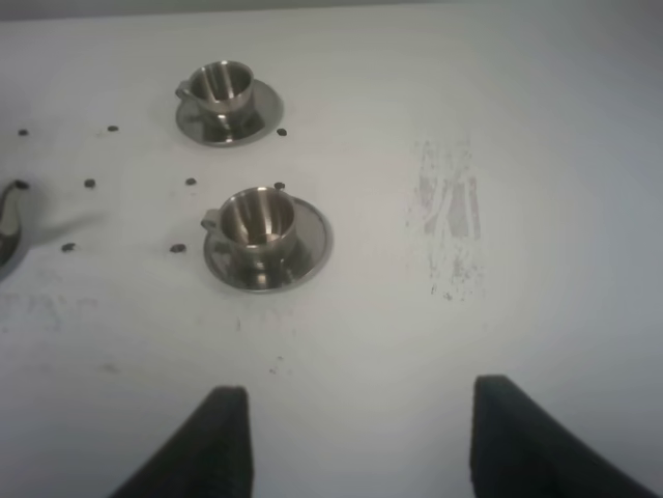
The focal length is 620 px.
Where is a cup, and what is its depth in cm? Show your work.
Position in the image: (254, 222)
Edges: (233, 195), (285, 257)
Size in pixels = √((285 - 233)² + (257 - 195)²) = 81 px
Physical size ≈ 6.0 cm
Depth = focal length · physical size / size in pixels = 620 · 6.0 / 81 = 45.9 cm
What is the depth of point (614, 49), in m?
0.60
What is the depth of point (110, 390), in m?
0.41
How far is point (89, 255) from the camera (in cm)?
48.6
